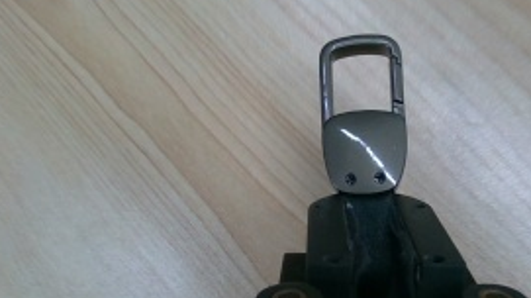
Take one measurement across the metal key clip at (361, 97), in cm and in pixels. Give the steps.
Actual size: about 3.9 cm
Opposite edges: (358, 35), (368, 192)
Size in the image = sqrt((368 - 358)^2 + (192 - 35)^2) = 157 px
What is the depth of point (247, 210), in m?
0.146
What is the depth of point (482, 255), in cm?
13.6
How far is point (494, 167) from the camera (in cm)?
13.8
